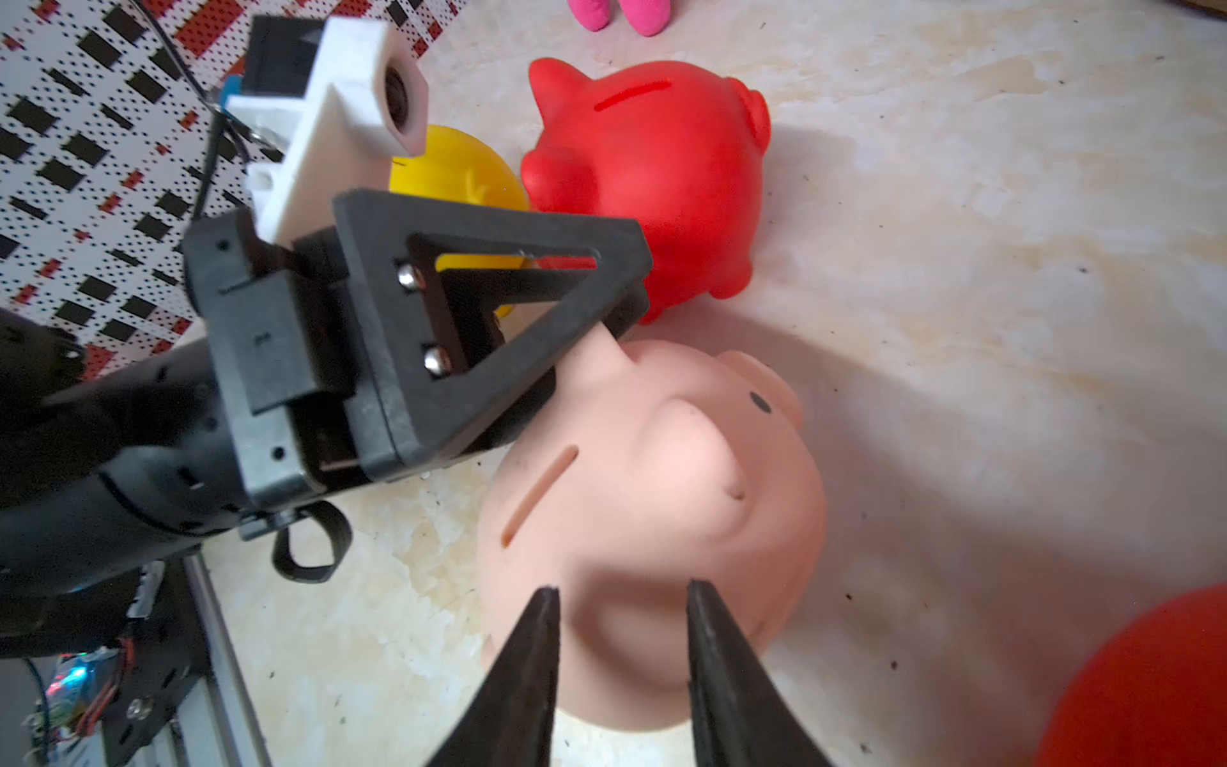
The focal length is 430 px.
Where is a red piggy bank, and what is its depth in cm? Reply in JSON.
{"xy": [650, 173], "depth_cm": 17.4}
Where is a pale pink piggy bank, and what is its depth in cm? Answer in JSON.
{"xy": [650, 531], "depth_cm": 10.6}
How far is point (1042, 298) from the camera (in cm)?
18.6
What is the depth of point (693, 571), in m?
0.10
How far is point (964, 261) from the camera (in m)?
0.20
